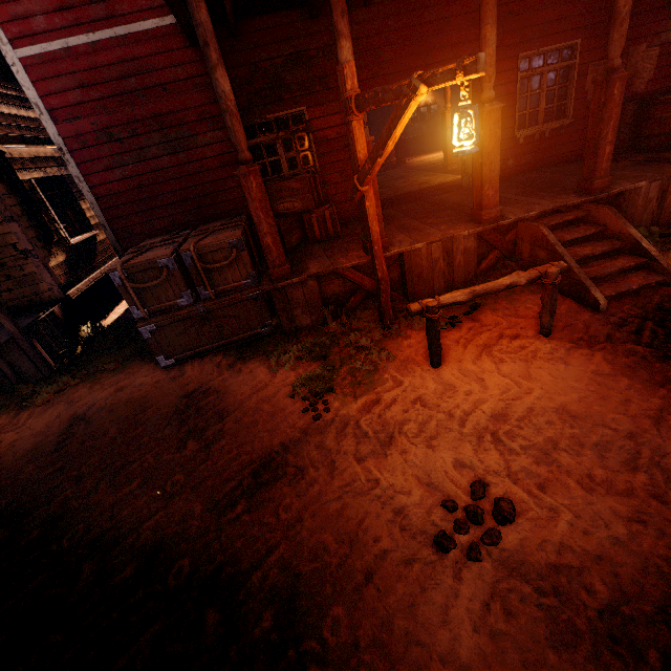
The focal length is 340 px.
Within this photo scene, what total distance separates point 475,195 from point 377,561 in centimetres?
548

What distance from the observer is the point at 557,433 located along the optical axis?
3.12 metres

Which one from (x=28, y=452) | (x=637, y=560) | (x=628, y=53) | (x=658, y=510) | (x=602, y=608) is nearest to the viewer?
(x=602, y=608)

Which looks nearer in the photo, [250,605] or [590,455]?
[250,605]

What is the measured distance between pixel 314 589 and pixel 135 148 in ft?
25.5

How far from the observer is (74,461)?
4.26 metres

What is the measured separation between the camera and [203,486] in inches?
137

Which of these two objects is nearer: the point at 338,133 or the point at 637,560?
the point at 637,560

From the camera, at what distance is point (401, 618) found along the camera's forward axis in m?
2.22

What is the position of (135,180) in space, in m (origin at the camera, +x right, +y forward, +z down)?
(-4.03, 6.78, -3.12)

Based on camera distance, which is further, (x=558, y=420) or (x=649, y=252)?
(x=649, y=252)

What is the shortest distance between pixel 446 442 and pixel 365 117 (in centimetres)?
664

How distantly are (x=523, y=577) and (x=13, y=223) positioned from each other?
31.4 ft

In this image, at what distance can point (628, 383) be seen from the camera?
3.45 m

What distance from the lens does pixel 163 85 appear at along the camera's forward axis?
6172 millimetres

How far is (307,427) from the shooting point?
12.8ft

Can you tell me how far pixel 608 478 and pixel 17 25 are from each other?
10.0m

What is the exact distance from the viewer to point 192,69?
6.14 meters

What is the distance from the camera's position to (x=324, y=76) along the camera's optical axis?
6.56 meters

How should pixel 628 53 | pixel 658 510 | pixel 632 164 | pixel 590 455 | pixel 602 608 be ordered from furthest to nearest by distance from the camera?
pixel 628 53 > pixel 632 164 > pixel 590 455 > pixel 658 510 > pixel 602 608

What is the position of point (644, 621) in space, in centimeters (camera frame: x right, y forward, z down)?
(182, 198, 168)

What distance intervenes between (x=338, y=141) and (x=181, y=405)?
6.07 meters

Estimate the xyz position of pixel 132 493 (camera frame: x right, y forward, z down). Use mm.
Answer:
(-2185, 3613, 1699)
